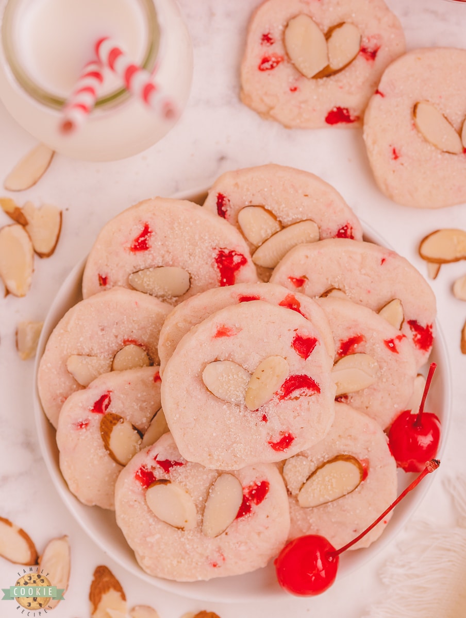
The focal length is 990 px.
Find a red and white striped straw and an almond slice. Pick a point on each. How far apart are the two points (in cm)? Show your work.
Red and white striped straw: pixel (134, 77), depth ~ 28.7 cm
Almond slice: pixel (57, 564), depth ~ 37.1 cm
Gap across the image ~ 16.7 cm
Depth gap = 37.1 - 28.7 = 8.4 cm
Straight-line distance = sqrt(gap across the image**2 + depth gap**2) = sqrt(16.7**2 + 8.4**2) = 18.7 cm
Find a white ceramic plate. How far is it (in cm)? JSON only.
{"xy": [259, 577], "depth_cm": 35.1}
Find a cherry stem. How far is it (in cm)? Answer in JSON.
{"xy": [408, 488], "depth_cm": 33.4}
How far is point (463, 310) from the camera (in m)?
0.38
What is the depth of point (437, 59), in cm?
37.0
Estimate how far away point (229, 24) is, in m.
0.38
